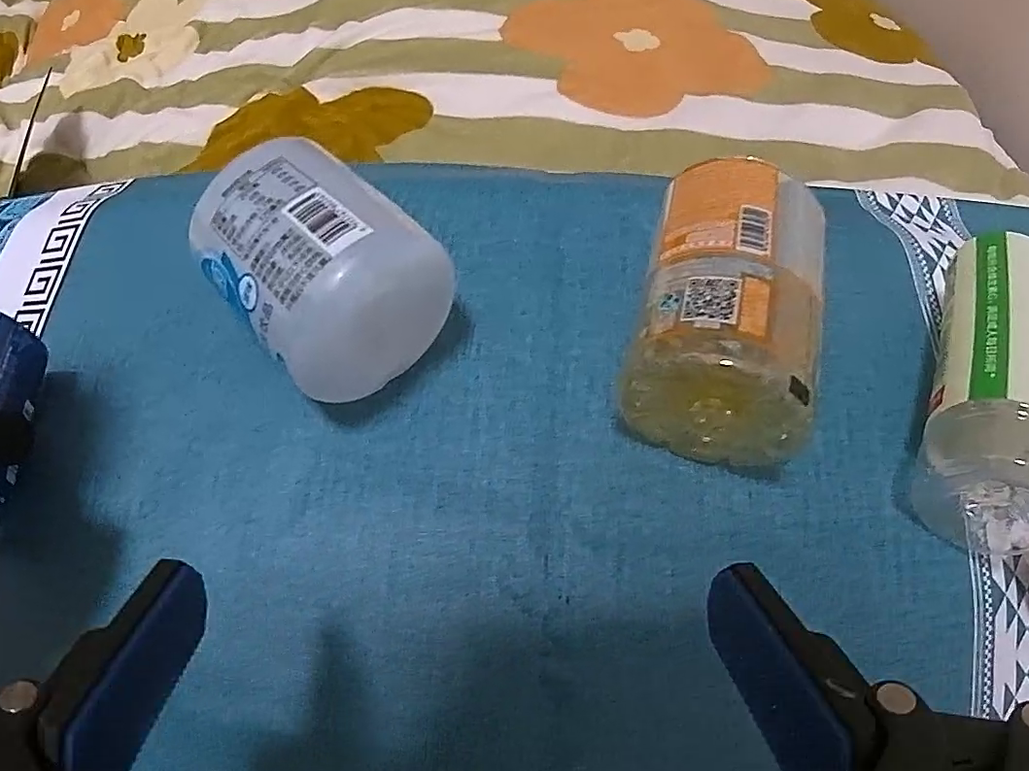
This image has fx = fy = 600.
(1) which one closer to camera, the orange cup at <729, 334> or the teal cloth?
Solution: the orange cup
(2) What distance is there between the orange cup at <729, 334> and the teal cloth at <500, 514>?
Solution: ~8.5 centimeters
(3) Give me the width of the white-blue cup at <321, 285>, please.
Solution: ~5.3 centimeters
